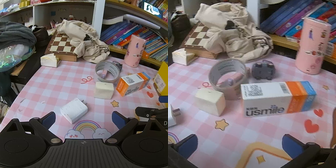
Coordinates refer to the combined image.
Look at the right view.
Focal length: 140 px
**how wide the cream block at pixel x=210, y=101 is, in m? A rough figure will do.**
0.06 metres.

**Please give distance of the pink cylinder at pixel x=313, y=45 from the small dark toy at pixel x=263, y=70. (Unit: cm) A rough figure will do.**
16 centimetres.

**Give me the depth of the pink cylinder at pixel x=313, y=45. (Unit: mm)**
304 millimetres.

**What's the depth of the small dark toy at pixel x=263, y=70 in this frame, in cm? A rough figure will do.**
33 centimetres.

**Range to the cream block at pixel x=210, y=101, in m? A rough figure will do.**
0.24 metres.

